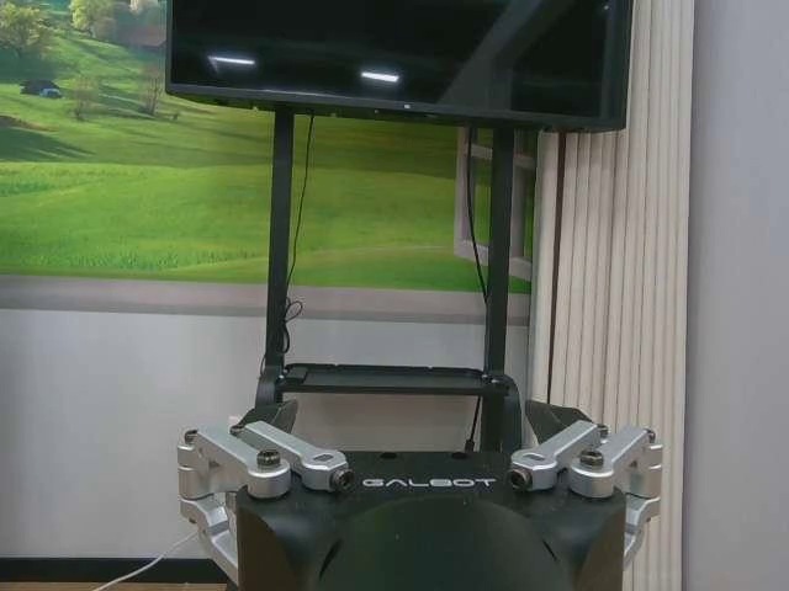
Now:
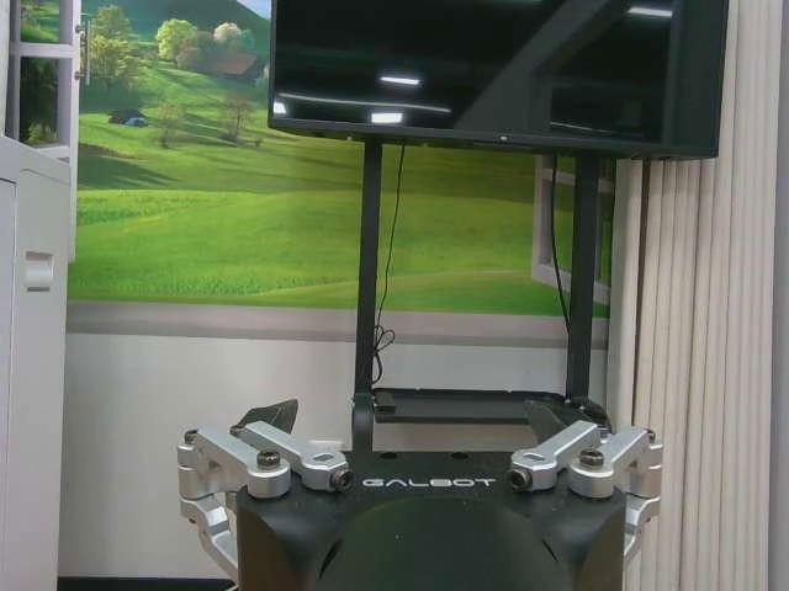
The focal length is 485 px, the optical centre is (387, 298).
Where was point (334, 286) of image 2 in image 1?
[254, 261]
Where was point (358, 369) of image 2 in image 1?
[268, 343]
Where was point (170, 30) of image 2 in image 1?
out of view
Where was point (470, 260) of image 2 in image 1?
[391, 236]
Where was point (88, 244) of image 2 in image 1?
[0, 217]
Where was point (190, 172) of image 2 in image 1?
[106, 145]
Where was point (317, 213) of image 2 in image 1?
[236, 188]
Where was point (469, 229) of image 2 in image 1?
[390, 205]
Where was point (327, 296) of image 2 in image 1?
[246, 271]
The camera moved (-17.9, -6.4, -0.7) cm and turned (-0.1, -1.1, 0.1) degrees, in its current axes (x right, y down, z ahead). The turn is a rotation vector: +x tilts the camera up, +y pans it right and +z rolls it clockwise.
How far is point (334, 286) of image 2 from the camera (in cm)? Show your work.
Same point in image 1: (254, 261)
Lens distortion: small
With the camera's turn undone = (254, 261) rotated by (0.1, 1.1, -0.1) degrees = (264, 261)
Shift in x = 264 − 334 = -70 px
Pixels from centre = 264 − 387 = -123 px
Depth = (focal length × move right − pixels from centre × move ahead) ÷ shift = (485 × (-17.9) − (-123) × (-0.7)) ÷ (-70) = (-8681.5 − 86.1) ÷ (-70) = -8767.6 ÷ (-70) = 125.3 cm
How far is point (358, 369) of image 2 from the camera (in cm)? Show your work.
Same point in image 1: (268, 343)
Lens distortion: small
With the camera's turn undone = (268, 343) rotated by (0.1, 1.1, -0.1) degrees = (278, 342)
Shift in x = 278 − 358 = -80 px
Pixels from centre = 278 − 387 = -109 px
Depth = (focal length × move right − pixels from centre × move ahead) ÷ shift = (485 × (-17.9) − (-109) × (-0.7)) ÷ (-80) = (-8681.5 − 76.3) ÷ (-80) = -8757.8 ÷ (-80) = 109.5 cm
